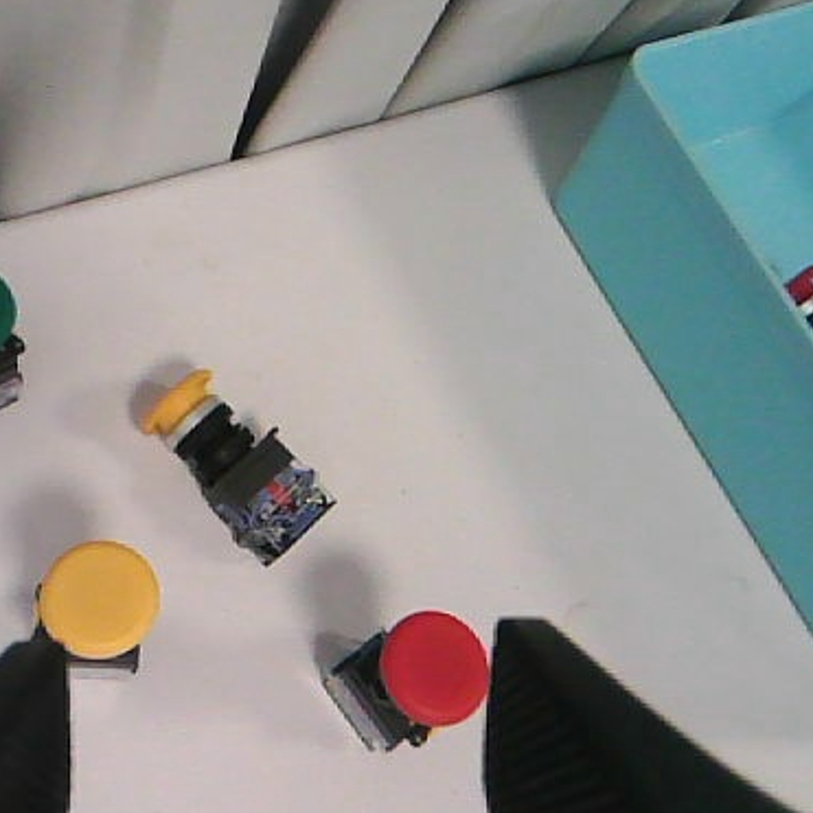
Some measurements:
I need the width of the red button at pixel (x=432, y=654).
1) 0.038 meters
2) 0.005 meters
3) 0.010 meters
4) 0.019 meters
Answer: 1) 0.038 meters
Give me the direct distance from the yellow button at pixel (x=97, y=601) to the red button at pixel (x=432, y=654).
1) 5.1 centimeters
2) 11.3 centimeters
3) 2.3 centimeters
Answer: 2) 11.3 centimeters
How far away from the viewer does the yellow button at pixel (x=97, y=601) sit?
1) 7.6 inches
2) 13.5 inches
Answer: 2) 13.5 inches
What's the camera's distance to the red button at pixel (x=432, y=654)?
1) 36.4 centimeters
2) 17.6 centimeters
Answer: 1) 36.4 centimeters
